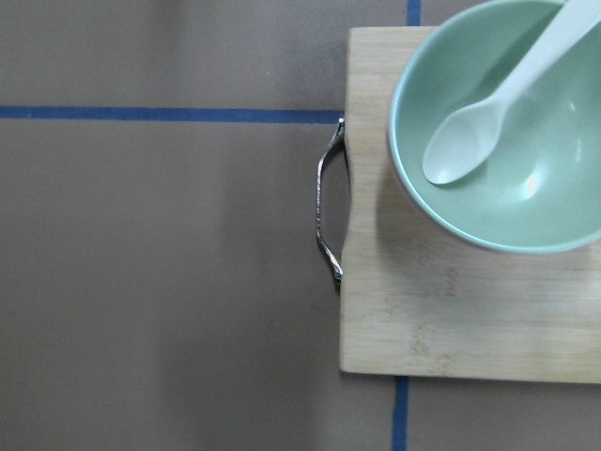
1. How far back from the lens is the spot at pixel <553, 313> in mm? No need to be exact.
288
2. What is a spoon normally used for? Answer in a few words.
Eating, stirring or scooping food.
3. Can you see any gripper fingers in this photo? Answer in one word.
No
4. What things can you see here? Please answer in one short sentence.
A green bowl with a white spoon in it, on a wooden board with a metal handle, over a grey surface with blue lines.
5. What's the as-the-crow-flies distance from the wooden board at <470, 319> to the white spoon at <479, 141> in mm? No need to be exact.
118
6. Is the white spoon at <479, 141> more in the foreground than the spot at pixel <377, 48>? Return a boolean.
True
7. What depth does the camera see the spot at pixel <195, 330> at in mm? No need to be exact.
314
